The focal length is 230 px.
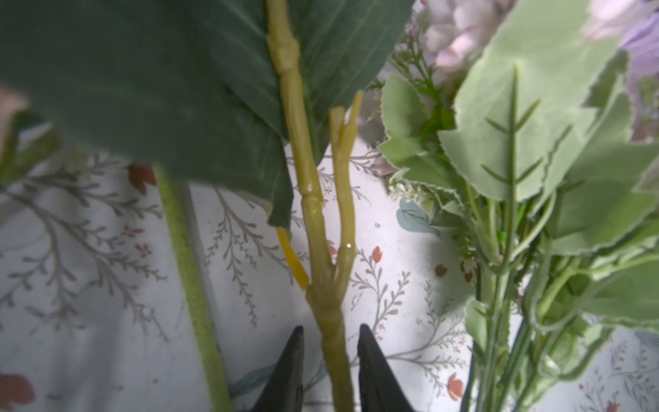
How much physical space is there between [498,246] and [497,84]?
0.06 meters

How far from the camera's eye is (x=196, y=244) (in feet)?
0.31

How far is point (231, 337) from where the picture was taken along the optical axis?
0.300 feet

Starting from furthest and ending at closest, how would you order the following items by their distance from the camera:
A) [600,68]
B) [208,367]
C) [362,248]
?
[362,248] > [208,367] > [600,68]

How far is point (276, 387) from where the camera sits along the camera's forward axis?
0.212 ft

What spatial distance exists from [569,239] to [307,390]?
11.6cm

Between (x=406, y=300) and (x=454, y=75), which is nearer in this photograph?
(x=454, y=75)

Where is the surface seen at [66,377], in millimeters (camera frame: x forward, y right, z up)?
(74, -85, -52)

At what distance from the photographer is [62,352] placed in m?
0.07

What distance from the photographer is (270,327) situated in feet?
0.32

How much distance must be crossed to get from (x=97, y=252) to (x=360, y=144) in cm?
12.0

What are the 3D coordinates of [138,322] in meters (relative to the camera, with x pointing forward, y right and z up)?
(0.083, -0.069, -0.039)

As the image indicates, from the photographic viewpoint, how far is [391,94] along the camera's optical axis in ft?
0.33

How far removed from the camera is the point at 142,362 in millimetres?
81

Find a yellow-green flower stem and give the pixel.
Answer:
[313,220]

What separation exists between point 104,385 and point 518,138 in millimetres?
156

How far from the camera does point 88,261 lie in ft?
0.27

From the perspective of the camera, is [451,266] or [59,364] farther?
[451,266]
